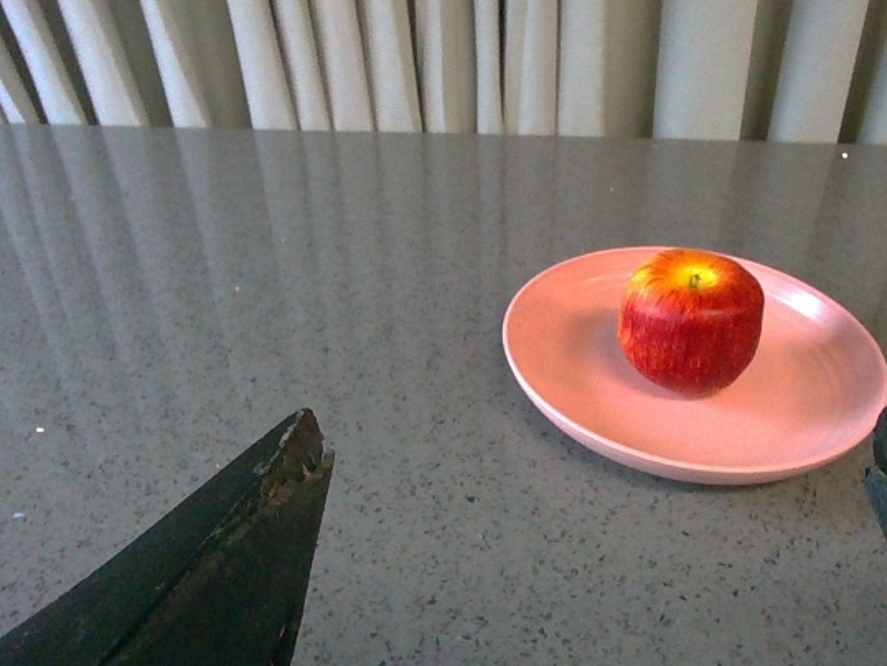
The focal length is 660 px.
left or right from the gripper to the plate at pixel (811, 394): right
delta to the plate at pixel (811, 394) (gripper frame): right by 5.4 in, down by 5.8 in, forward by 7.2 in
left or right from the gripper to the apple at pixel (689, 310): right
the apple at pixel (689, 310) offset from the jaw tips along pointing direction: 7.0 in
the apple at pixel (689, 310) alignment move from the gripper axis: right by 2.6 in, down by 3.7 in
